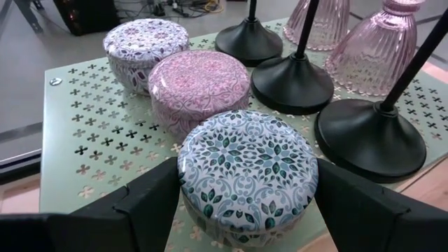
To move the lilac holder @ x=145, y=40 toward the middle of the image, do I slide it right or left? right
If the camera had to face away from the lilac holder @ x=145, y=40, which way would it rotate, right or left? right
